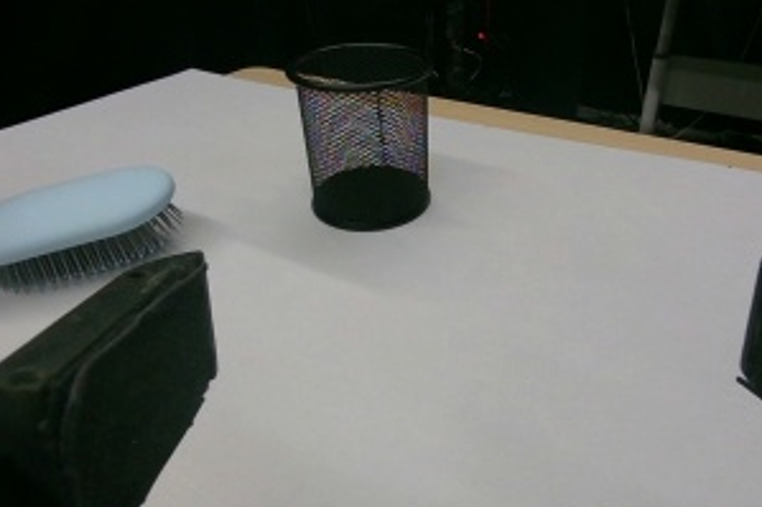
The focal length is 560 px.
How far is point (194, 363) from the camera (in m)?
0.08
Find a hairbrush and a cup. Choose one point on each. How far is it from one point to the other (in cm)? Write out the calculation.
Hairbrush: pixel (67, 222), depth ~ 30.7 cm
Cup: pixel (365, 138), depth ~ 32.5 cm
Offset in the image plane ~ 17.2 cm
Depth offset = 32.5 - 30.7 = 1.8 cm
Distance = sqrt(offset in the image plane**2 + depth offset**2) = sqrt(17.2**2 + 1.8**2) = 17.3 cm
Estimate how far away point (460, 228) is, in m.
0.36
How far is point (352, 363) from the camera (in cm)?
26.4
